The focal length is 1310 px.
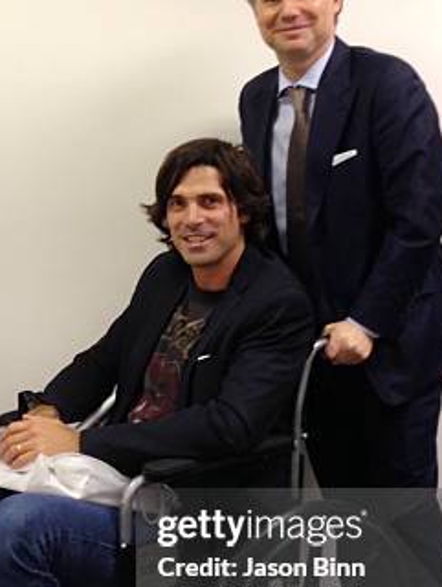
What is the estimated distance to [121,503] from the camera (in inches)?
86.6

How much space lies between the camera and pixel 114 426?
7.66 feet

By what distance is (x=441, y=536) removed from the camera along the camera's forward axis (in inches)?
104

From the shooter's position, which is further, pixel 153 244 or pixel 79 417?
pixel 153 244

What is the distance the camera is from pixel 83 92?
2.96 m

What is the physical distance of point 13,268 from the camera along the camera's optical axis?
303cm

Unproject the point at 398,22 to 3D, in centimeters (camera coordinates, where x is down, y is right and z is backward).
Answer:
(-60, 39, -294)

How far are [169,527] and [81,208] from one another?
974 mm

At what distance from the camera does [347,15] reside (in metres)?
2.94

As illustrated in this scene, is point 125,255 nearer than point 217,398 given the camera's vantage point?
No

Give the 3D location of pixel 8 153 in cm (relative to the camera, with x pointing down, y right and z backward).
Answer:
(-32, -48, -298)

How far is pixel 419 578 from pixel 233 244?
0.76 meters

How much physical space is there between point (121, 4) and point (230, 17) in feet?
0.80

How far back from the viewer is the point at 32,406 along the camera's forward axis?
2.57 m

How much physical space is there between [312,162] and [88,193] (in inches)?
27.2

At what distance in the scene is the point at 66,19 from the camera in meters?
2.92

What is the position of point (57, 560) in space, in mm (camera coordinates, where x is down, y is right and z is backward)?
(448, -274, -2170)

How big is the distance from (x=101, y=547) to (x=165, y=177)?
0.71 meters

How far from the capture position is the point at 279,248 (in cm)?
262

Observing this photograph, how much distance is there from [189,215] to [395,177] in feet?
1.28

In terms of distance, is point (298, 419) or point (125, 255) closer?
point (298, 419)
